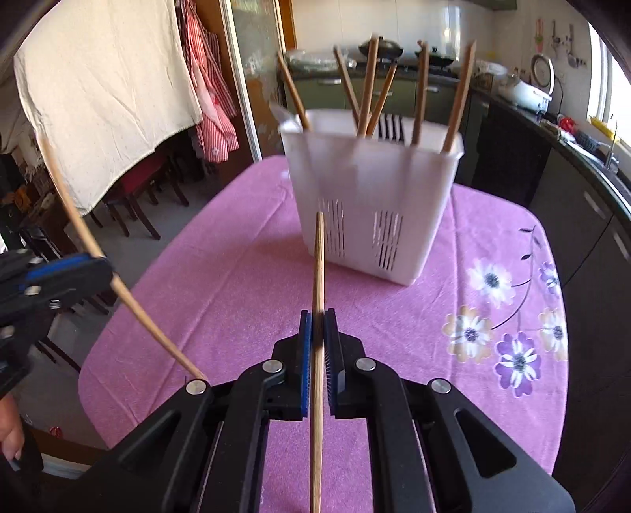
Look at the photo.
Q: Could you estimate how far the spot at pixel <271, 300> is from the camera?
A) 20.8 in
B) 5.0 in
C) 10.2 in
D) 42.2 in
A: C)
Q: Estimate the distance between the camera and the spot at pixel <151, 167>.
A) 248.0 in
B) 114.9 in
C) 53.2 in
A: C)
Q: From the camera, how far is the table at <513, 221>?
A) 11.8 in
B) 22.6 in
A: A)
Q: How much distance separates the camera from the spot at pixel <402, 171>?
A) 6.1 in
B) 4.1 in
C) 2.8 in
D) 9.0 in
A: A)
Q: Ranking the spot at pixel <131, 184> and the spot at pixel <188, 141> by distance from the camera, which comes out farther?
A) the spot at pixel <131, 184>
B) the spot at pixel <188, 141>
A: B)
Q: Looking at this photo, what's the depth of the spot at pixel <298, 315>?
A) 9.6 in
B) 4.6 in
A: A)
